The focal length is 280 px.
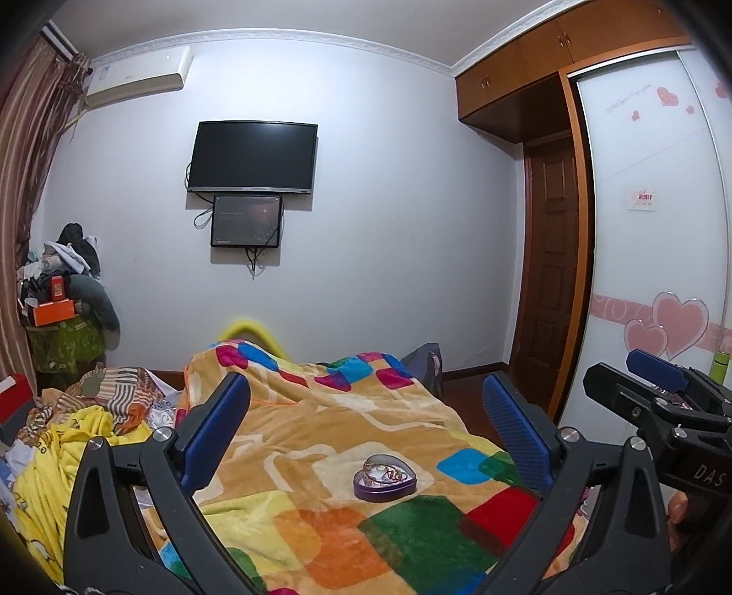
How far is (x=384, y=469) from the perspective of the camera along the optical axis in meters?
0.423

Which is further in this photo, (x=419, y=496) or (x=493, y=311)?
(x=493, y=311)

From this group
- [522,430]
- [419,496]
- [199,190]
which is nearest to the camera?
[522,430]

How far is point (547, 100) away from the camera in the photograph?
1159mm

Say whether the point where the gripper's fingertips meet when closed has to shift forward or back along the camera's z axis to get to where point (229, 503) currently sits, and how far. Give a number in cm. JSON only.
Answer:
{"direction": "forward", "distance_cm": 16.8}

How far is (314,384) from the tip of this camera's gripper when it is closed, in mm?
825

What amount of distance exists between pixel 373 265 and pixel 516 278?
1291mm

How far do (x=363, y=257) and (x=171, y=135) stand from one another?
148.4 centimetres

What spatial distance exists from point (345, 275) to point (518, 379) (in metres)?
1.684

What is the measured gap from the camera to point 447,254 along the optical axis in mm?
1921

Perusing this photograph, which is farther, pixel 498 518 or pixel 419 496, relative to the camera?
pixel 419 496

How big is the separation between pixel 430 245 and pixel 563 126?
142.7 centimetres

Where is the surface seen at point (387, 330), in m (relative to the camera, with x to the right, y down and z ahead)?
(0.134, 0.235, 1.858)

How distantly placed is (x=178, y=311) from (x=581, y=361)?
2168 millimetres

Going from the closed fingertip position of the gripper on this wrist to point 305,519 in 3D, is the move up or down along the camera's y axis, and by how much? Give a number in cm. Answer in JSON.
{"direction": "down", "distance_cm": 27.2}

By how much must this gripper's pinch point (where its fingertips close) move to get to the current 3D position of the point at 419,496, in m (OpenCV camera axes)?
(0.083, 0.282, 0.225)

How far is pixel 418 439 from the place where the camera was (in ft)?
1.729

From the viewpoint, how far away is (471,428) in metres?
1.459

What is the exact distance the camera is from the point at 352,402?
831 millimetres

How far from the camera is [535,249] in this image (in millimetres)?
1940

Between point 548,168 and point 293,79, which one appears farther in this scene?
point 548,168

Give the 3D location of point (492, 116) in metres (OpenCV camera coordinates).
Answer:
(0.922, -1.305, 1.609)

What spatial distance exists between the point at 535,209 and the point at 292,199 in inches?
72.60

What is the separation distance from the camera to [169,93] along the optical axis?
1119 mm

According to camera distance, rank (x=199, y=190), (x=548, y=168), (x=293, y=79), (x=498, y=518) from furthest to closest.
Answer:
(x=548, y=168)
(x=293, y=79)
(x=199, y=190)
(x=498, y=518)

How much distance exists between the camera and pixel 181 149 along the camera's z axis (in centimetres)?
124.8

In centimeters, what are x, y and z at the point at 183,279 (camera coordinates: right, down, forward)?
(-106.5, -8.9, 138.6)
